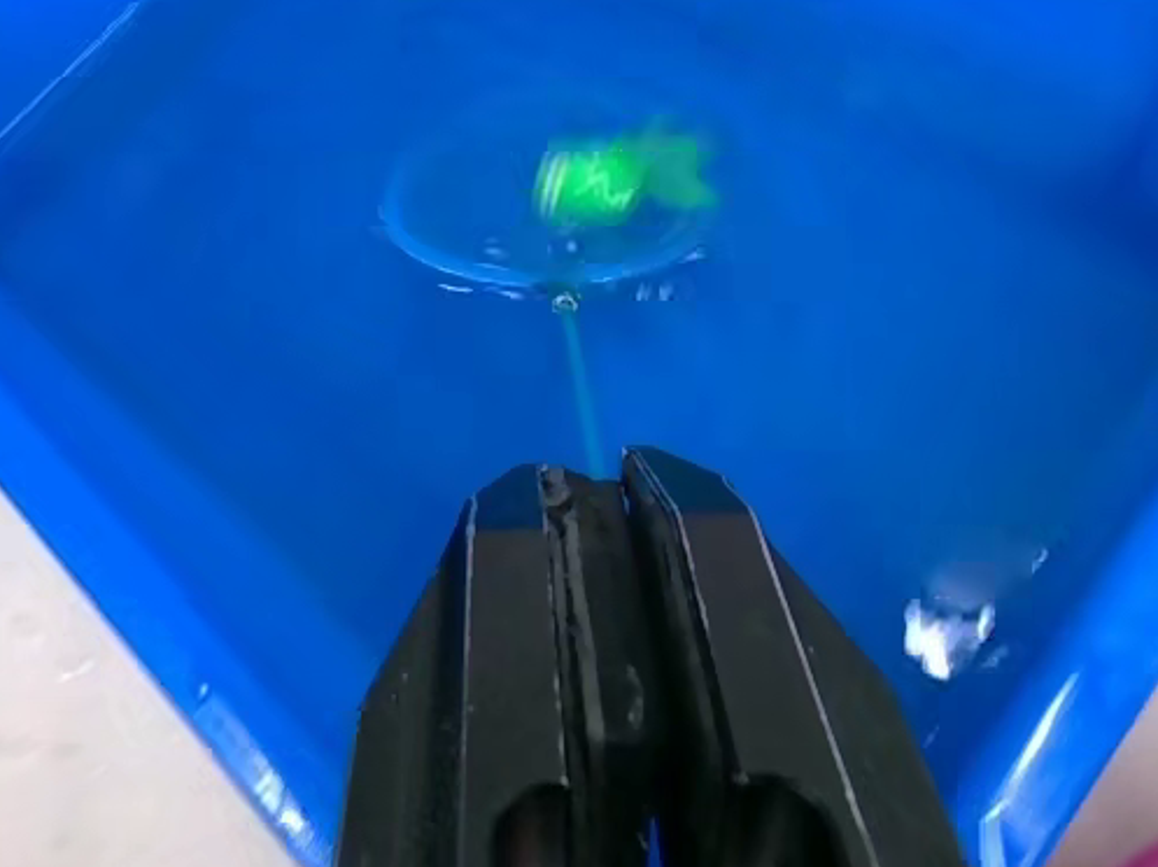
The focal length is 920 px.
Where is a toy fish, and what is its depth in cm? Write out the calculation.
Location: (590, 185)
Endpoints: (536, 196), (702, 163)
Size in pixels = sqrt((702 - 536)**2 + (196 - 163)**2) = 169 px
Real size ~ 3.4 cm
Depth = focal length * real size / size in pixels = 920 * 3.4 / 169 = 18.5 cm
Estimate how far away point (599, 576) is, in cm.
7.1
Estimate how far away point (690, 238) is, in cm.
17.7
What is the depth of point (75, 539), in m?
0.132
